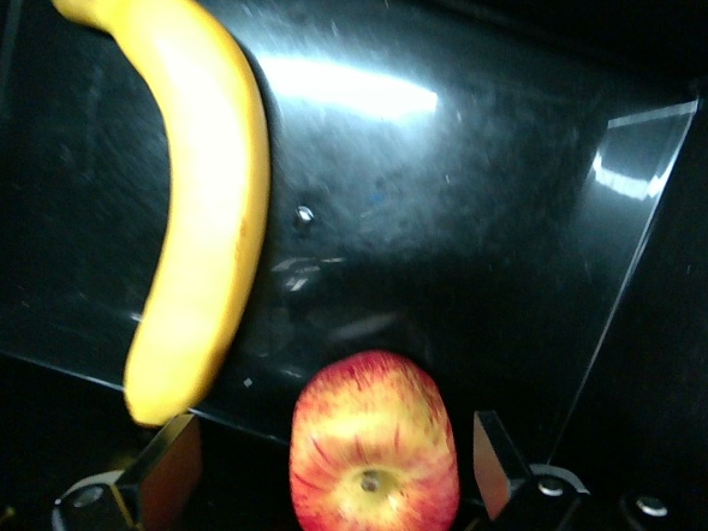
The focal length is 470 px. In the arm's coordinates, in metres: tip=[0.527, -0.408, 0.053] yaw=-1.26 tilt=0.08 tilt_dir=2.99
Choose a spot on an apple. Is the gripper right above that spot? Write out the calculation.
Apple: pixel (372, 437)
Spot straight below the gripper: (341, 417)
Offset right in the picture ~ 0.011 m
Offset up in the picture ~ -0.005 m
Picture right, in the arm's axes = (cos(yaw), sin(yaw)) = (cos(-1.26), sin(-1.26)) = (0.306, -0.952)
Picture up, in the arm's axes = (-sin(yaw), cos(yaw)) = (0.952, 0.306)
Move = offset right * picture right + offset up * picture up = 0.011 * (0.306, -0.952) + (-0.005) * (0.952, 0.306) = (-0.001, -0.012) m
Target = tip + move = (0.527, -0.408) + (-0.001, -0.012) = (0.526, -0.420) m
Distance to move = sqrt((-0.001)**2 + (-0.012)**2) = 0.012 m
Lined up (within 0.02 m)? 0.012 < 0.02, so yes
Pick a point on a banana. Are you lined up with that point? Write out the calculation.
Banana: pixel (190, 61)
Spot straight below the gripper: (341, 417)
Offset right in the picture ~ -0.055 m
Offset up in the picture ~ 0.130 m
Picture right, in the arm's axes = (cos(yaw), sin(yaw)) = (cos(-1.26), sin(-1.26)) = (0.306, -0.952)
Picture up, in the arm's axes = (-sin(yaw), cos(yaw)) = (0.952, 0.306)
Move = offset right * picture right + offset up * picture up = -0.055 * (0.306, -0.952) + 0.130 * (0.952, 0.306) = (0.107, 0.092) m
Target = tip + move = (0.527, -0.408) + (0.107, 0.092) = (0.634, -0.316) m
Distance to move = sqrt(0.107**2 + 0.092**2) = 0.141 m
Lined up (within 0.02 m)? 0.141 >= 0.02, so no
